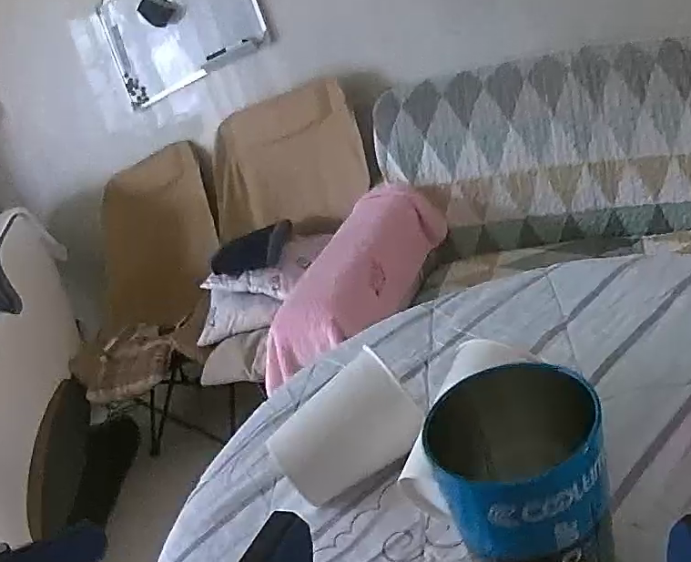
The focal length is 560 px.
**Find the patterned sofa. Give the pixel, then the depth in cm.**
<679, 153>, 110 centimeters

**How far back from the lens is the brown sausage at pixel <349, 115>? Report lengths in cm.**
I don't see any brown sausage in this image.

